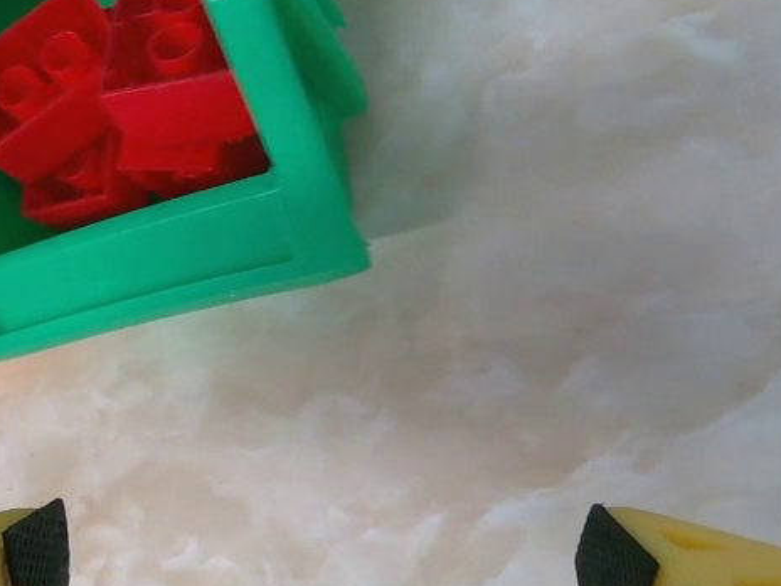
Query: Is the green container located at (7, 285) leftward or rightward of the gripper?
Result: Left.
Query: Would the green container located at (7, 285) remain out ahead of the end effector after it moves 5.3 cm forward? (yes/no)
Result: Yes.
